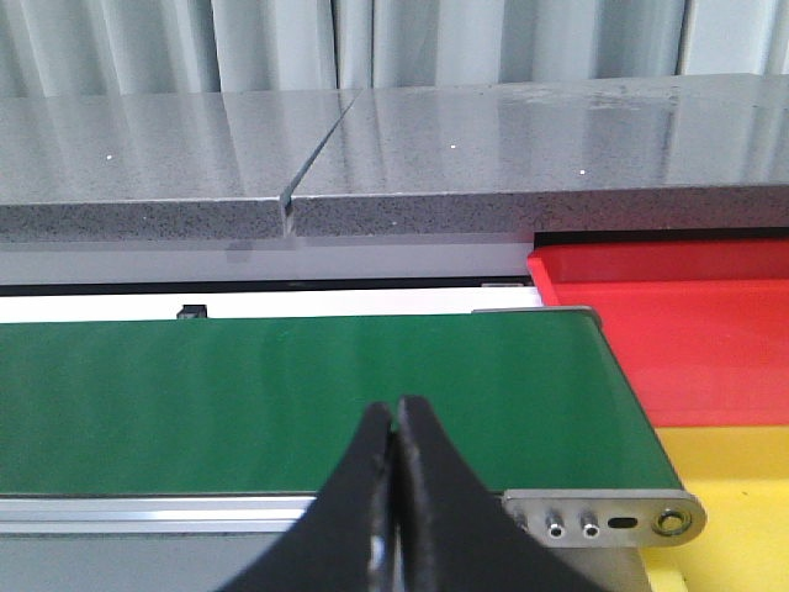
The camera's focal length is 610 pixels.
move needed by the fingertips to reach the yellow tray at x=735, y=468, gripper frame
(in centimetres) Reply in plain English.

I'd say 18.5 cm right, 14.3 cm down and 18.3 cm forward.

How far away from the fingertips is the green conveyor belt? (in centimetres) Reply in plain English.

I'd put it at 22.5 cm.

